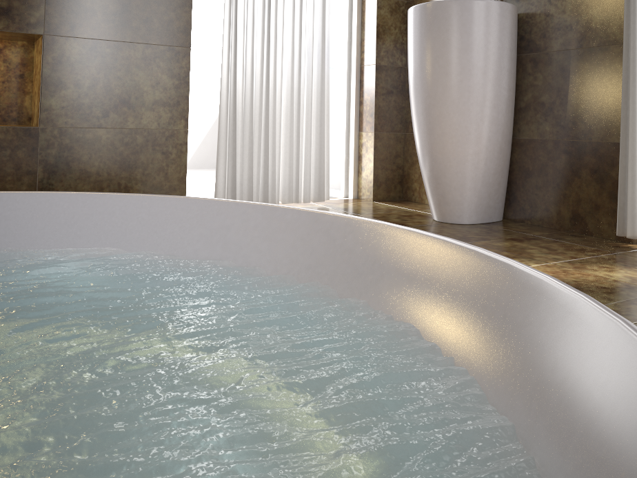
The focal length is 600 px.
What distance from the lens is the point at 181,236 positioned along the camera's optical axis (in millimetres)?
1427

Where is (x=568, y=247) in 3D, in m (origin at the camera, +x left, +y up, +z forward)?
(-0.84, -0.03, 2.07)

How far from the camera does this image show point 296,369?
820 millimetres

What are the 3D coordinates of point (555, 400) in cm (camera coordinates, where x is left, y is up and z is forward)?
(-24, -16, 65)

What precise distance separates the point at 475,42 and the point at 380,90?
0.86m

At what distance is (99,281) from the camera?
1177mm

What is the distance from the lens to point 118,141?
2403 millimetres

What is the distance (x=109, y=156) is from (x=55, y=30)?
54 centimetres

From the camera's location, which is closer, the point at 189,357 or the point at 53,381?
the point at 53,381

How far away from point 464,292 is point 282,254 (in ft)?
1.57

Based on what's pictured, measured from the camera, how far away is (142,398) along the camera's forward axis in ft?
2.40

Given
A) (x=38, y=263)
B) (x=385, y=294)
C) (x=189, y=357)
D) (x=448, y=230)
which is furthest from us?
(x=448, y=230)

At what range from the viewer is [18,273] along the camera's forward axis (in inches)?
47.9

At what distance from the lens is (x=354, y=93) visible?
312 centimetres

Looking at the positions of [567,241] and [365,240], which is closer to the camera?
[365,240]

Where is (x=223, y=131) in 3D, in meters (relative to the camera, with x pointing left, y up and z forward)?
(0.41, 0.46, 2.56)

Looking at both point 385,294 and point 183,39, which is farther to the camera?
point 183,39

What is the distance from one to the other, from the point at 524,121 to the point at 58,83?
1.90 meters

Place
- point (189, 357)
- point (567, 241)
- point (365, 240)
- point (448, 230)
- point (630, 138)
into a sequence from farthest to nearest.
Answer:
point (448, 230) → point (567, 241) → point (630, 138) → point (365, 240) → point (189, 357)

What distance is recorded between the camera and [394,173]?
317 cm

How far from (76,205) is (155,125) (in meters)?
1.06

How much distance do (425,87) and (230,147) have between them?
88 centimetres

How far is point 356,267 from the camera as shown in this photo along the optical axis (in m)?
1.16
